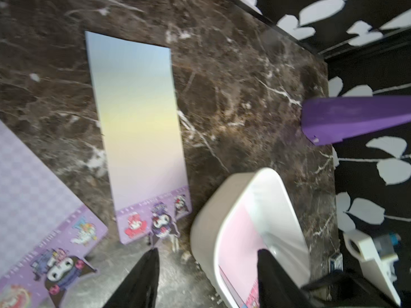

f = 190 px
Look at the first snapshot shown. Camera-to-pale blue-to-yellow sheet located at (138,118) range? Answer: Approximately 21.7 centimeters
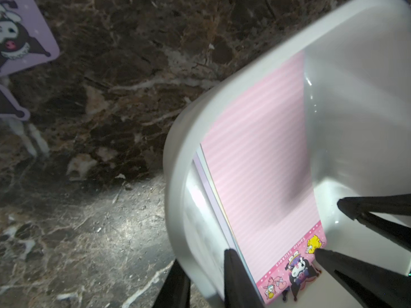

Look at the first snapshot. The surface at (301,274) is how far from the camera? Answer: Approximately 33.8 centimeters
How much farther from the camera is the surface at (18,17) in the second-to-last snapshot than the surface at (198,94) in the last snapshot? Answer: 2.6 centimeters
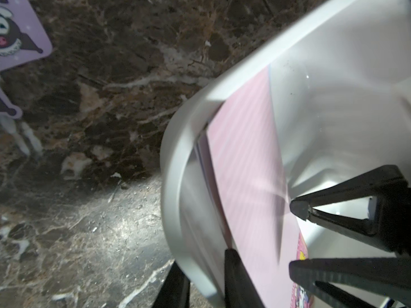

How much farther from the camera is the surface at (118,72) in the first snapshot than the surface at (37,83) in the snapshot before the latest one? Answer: 11.1 centimeters
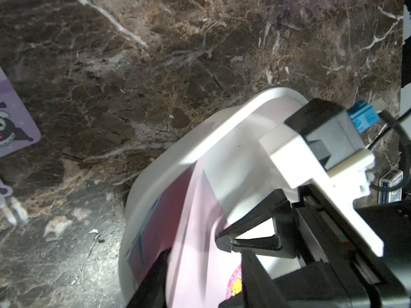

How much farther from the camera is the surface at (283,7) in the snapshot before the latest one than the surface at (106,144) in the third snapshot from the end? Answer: 2.6 centimeters
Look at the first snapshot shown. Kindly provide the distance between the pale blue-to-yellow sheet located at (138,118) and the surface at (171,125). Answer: Approximately 4.3 centimeters
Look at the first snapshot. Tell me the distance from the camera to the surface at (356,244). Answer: Approximately 27.3 centimeters
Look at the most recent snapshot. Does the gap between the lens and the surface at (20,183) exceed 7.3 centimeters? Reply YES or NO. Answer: YES
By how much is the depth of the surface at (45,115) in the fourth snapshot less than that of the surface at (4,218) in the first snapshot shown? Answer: 3.2 centimeters
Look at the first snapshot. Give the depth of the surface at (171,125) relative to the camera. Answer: Approximately 24.4 centimeters
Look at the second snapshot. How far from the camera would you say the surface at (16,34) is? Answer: Approximately 8.6 centimeters
